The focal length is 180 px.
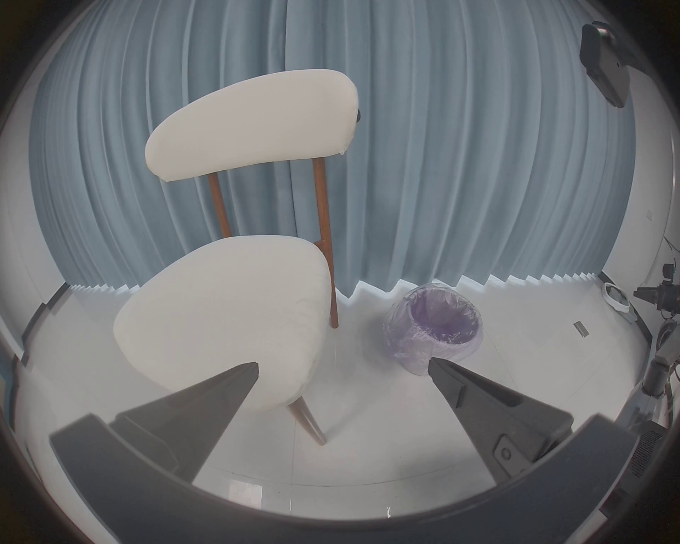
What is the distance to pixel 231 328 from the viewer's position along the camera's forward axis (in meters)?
0.204

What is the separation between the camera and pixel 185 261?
1.093ft

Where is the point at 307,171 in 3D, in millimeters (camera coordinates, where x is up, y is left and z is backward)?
(333, 110, -551)

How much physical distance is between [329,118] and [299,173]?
342 mm

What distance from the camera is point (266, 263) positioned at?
0.323 meters

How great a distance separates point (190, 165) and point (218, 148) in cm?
8.5

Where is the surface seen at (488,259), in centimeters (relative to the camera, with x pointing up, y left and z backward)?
(7.4, -78.3, -80.2)

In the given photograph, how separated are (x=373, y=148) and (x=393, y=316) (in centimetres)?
58.4

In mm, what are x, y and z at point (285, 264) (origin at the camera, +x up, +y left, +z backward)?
(16, 97, -318)

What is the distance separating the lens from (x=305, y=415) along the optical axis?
23.8cm

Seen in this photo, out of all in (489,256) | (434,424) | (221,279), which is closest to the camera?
(221,279)

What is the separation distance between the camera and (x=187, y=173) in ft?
1.043

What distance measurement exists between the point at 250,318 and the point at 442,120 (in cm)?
81.1

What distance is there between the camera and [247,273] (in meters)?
0.296

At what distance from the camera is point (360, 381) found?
1.817 ft

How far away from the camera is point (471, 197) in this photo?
63.2 cm

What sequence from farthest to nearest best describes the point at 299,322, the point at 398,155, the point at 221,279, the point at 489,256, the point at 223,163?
the point at 489,256 > the point at 398,155 > the point at 223,163 > the point at 221,279 > the point at 299,322

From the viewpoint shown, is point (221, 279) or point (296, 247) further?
point (296, 247)

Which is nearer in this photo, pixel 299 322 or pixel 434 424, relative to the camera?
pixel 299 322

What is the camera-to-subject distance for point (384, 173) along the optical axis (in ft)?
1.981

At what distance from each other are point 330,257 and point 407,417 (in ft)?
1.777

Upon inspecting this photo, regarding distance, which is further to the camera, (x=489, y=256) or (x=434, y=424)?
(x=489, y=256)

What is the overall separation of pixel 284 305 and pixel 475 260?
1.032 meters
